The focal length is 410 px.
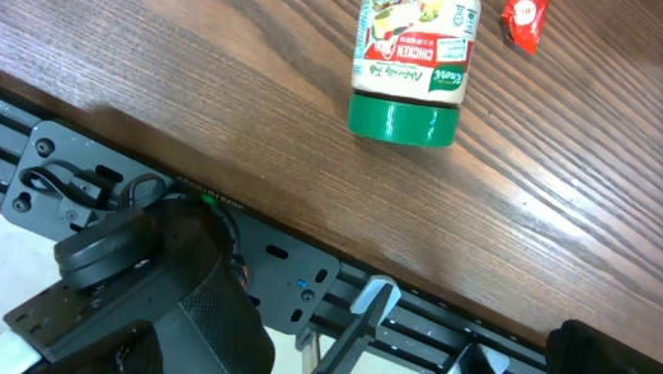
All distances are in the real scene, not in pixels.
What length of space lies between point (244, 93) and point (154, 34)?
62mm

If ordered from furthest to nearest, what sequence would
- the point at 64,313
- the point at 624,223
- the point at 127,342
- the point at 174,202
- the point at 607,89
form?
1. the point at 624,223
2. the point at 607,89
3. the point at 174,202
4. the point at 64,313
5. the point at 127,342

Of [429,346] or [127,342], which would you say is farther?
[429,346]

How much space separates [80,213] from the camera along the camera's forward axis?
0.26 meters

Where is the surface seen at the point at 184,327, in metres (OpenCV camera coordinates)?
(-0.047, 0.045, 0.135)

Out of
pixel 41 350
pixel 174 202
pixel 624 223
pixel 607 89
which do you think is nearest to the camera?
pixel 41 350

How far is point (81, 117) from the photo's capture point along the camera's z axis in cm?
27.1

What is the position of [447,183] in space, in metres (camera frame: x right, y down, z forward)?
(0.087, -0.002, 0.303)

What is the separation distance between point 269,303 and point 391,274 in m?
0.10

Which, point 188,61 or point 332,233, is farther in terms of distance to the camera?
point 332,233

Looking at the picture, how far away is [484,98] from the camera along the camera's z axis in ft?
0.94

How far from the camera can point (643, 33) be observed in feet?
0.93

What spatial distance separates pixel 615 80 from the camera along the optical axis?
290 mm

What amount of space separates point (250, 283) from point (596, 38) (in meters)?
0.29

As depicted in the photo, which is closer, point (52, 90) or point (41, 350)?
point (41, 350)

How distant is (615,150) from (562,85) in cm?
7.3

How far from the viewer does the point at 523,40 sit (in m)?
0.27

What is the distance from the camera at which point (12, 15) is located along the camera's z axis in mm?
252

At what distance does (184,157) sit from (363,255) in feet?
0.48

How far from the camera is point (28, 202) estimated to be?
257 millimetres

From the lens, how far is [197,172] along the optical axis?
28.6 cm

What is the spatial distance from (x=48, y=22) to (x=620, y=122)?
0.39 metres

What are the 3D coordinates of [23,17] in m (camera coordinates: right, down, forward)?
(-0.178, -0.098, 0.252)
